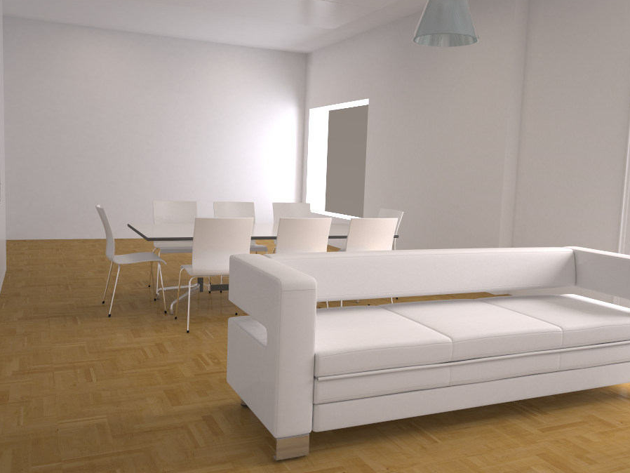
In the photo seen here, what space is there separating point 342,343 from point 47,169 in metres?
8.75

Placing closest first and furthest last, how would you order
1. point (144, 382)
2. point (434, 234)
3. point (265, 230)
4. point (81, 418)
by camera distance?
point (81, 418) < point (144, 382) < point (265, 230) < point (434, 234)

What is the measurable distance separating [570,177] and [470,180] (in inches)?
54.1

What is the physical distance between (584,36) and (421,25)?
8.94ft

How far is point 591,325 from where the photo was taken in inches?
139

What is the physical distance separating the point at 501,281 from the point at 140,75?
8.45 metres

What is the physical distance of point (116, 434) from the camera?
309 centimetres

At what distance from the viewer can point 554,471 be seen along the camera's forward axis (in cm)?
284

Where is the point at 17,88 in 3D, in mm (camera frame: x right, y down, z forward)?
(-4704, -2351, 9971)

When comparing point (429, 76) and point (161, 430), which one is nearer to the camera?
point (161, 430)

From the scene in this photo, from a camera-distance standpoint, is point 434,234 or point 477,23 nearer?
point 477,23

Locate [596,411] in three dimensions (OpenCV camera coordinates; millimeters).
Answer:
(1638, 1018, 3579)

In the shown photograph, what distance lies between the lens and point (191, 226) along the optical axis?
6.20m

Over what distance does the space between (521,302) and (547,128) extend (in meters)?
3.11

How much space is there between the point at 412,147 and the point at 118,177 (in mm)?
5200

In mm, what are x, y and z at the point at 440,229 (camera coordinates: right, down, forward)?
(1616, -94, 7939)

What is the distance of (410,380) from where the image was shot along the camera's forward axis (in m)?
3.05

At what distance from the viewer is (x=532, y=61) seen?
667cm

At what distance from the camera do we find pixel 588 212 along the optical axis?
6.00 m

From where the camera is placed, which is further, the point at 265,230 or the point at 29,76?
the point at 29,76

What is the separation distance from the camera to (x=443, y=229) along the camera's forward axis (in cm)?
790

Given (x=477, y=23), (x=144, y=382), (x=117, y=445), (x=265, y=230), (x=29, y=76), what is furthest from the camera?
(x=29, y=76)

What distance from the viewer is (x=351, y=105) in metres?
10.8
